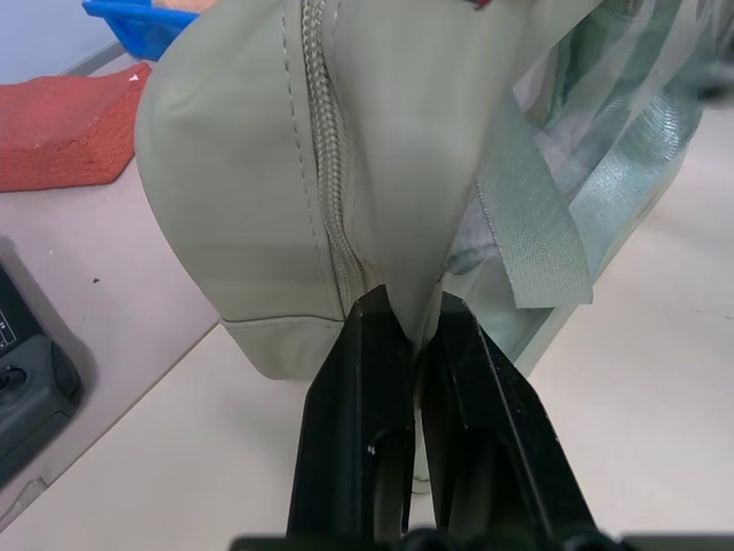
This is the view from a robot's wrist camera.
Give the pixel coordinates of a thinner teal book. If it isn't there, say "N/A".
N/A

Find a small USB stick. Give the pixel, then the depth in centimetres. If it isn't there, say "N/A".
N/A

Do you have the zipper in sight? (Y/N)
Y

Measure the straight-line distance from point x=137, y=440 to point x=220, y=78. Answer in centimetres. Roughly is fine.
19 cm

